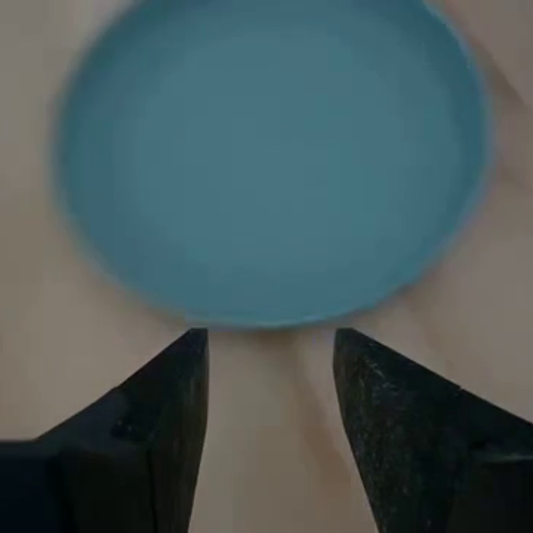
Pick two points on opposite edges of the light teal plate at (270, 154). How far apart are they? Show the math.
Physical size ≈ 18.9 cm
Edge pixels: (57, 163), (486, 163)
Apparent size = 486 - 57 = 429 px
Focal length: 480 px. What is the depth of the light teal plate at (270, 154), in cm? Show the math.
Depth = focal length * physical size / apparent size = 480 * 18.9 / 429 = 21.1 cm
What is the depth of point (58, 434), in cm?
6.3
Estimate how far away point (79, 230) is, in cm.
20.4
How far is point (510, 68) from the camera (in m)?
0.234
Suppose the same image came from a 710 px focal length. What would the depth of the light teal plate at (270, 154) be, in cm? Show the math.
Depth = focal length * physical size / apparent size = 710 * 18.9 / 429 = 31.3 cm
